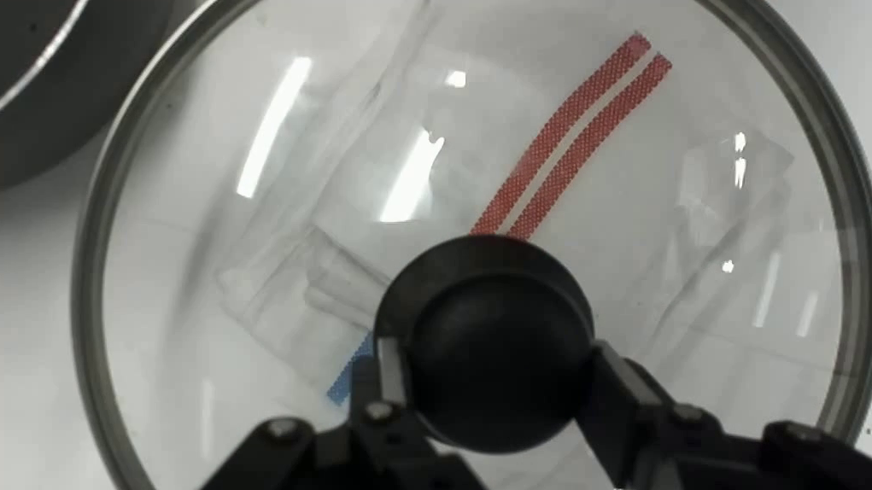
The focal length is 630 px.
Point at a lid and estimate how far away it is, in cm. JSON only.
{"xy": [617, 131], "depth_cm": 26.5}
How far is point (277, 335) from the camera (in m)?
0.295
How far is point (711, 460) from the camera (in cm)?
10.7
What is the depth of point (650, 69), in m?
0.252
